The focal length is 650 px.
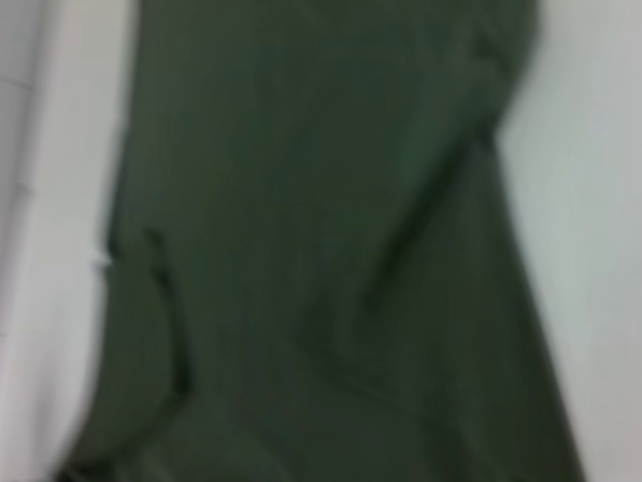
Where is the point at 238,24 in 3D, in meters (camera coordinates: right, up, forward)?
(-0.073, 0.191, 0.576)

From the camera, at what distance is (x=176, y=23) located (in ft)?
2.219

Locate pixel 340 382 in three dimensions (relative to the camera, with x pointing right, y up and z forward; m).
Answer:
(0.012, -0.084, 0.388)

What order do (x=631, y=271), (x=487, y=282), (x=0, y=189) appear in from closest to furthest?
(x=631, y=271)
(x=487, y=282)
(x=0, y=189)

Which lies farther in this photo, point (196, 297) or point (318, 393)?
point (196, 297)

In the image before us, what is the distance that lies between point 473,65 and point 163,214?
343mm

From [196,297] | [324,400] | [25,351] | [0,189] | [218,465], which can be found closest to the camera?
[324,400]

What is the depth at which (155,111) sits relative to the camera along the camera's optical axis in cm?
67.0

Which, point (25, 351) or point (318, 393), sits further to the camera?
point (25, 351)

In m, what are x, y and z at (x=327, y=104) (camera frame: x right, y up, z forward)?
(0.004, 0.095, 0.452)

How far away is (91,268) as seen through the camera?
713 millimetres

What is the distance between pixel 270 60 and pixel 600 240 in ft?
1.050

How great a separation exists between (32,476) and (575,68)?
690 mm

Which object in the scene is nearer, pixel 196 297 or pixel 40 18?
pixel 196 297

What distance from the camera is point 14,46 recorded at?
1047 millimetres

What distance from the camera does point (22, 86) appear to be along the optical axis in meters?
1.042

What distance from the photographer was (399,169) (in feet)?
1.262

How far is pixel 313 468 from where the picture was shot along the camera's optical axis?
0.392 m

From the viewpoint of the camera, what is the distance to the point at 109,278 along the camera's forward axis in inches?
26.17

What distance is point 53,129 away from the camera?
3.015 ft

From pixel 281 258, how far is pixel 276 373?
7.9 cm

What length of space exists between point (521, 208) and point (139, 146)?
0.468 meters

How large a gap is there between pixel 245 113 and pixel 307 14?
0.303ft
